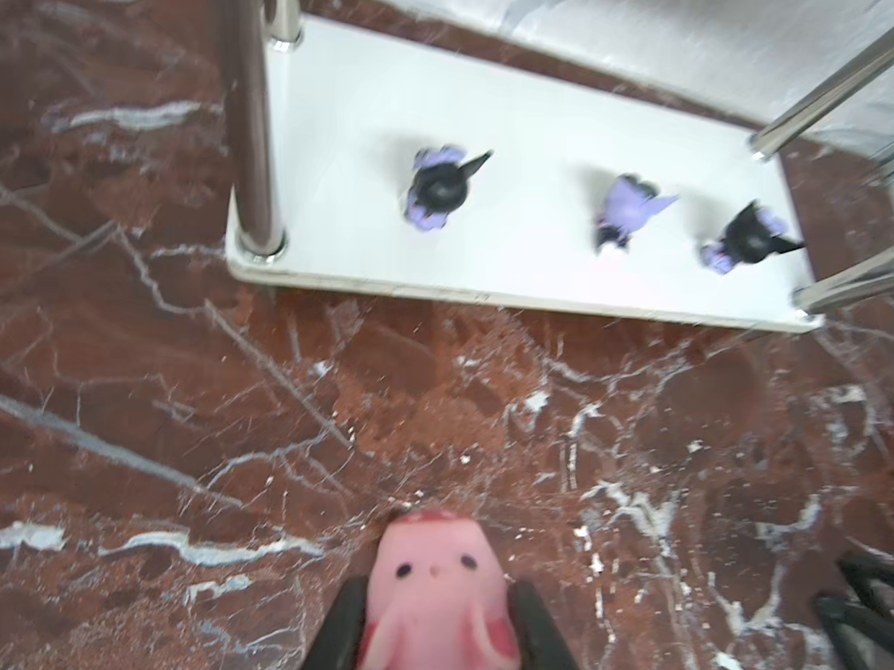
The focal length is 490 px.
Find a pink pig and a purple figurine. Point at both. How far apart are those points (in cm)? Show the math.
Pink pig: at (439, 650), depth ~ 7.8 cm
Purple figurine: at (632, 199), depth ~ 35.8 cm
Gap in the image plane ~ 19.6 cm
Depth gap = 35.8 - 7.8 = 28.0 cm
Distance = sqrt(gap in the image plane**2 + depth gap**2) = sqrt(19.6**2 + 28.0**2) = 34.2 cm
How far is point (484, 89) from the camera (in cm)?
39.6
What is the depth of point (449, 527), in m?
0.10
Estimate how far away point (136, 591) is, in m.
0.28
